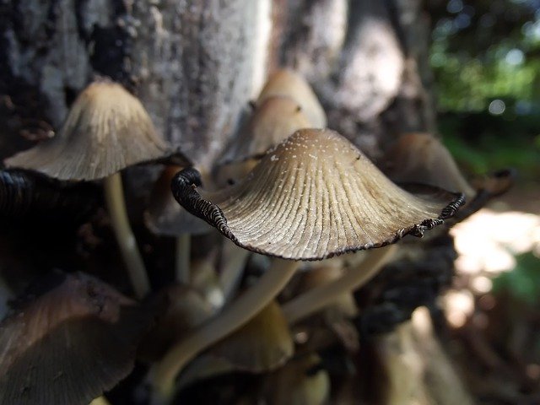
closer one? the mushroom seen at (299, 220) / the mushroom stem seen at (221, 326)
mushroom
